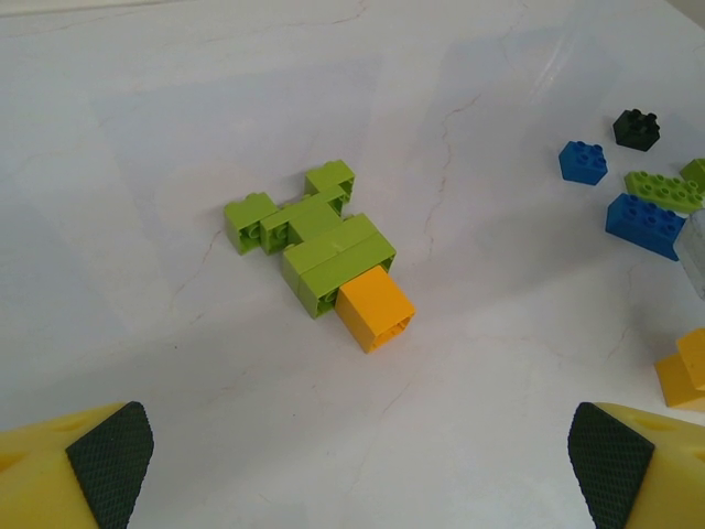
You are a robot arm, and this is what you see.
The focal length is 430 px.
Need the closer of the small blue brick at [637, 220] and the orange block at [372, 308] to the camera.
Between the small blue brick at [637, 220] and the orange block at [372, 308], the one that comes first in depth is the orange block.
What width must the gripper clear to close on the orange block at [372, 308]?
The real-world width of the orange block at [372, 308] is close to 0.041 metres.
